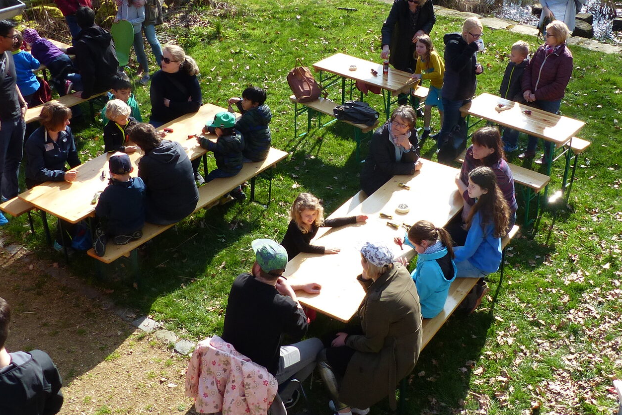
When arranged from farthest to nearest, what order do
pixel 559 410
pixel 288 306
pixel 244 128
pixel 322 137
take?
1. pixel 322 137
2. pixel 244 128
3. pixel 559 410
4. pixel 288 306

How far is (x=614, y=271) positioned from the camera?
7136mm

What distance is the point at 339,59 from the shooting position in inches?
379

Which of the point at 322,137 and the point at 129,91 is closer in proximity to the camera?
the point at 129,91

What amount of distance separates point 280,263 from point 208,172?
3287 mm

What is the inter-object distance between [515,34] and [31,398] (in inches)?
424

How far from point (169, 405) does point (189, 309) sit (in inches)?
42.8

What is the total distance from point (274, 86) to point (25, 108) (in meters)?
3.71

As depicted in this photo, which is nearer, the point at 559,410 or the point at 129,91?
the point at 559,410

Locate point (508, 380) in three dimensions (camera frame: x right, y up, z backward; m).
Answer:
(1.70, -1.47, -6.03)

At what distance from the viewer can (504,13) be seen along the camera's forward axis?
1598 cm

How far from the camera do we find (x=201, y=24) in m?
12.4

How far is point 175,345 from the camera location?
6391mm

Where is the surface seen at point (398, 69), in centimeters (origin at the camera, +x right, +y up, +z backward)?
(119, 188, -937)

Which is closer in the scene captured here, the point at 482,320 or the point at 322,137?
the point at 482,320

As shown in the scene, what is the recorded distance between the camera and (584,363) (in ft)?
20.3

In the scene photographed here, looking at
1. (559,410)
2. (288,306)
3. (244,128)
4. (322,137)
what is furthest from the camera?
(322,137)

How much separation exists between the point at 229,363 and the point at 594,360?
3374 mm

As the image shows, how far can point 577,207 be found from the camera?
26.4ft

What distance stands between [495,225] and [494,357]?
1233mm

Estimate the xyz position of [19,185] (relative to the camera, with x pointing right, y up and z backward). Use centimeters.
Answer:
(-340, 26, -840)

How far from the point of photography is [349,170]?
8733 millimetres

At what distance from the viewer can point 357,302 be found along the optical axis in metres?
5.65
